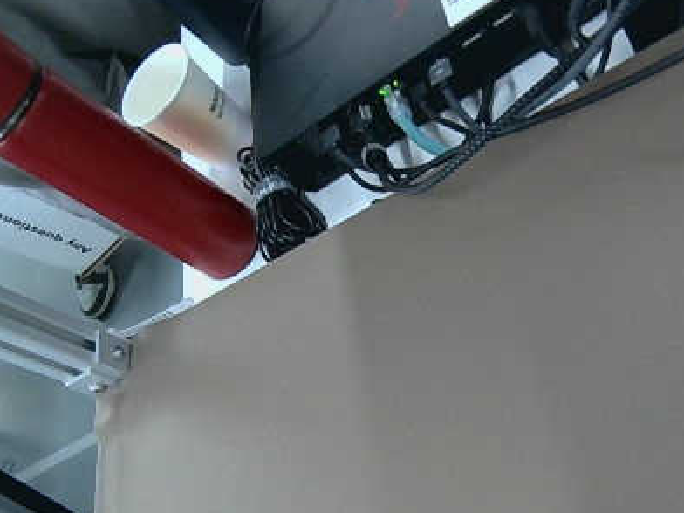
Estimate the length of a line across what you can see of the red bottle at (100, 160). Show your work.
Actual size: about 5.7 cm
Opposite edges: (76, 198), (125, 124)
Size in pixels = sqrt((125 - 76)^2 + (198 - 124)^2) = 89 px
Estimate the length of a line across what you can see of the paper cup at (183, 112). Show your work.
Actual size: about 9.9 cm
Opposite edges: (139, 68), (233, 162)
Size in pixels = sqrt((233 - 139)^2 + (162 - 68)^2) = 133 px
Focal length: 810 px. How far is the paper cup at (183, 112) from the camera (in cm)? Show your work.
Depth = focal length * actual size / size in pixels = 810 * 9.9 / 133 = 60.3 cm
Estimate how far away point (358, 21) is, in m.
0.55
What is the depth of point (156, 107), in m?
0.59
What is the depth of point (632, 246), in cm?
36.1
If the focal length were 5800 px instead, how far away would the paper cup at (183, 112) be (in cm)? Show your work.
Depth = focal length * actual size / size in pixels = 5800 * 9.9 / 133 = 431.7 cm
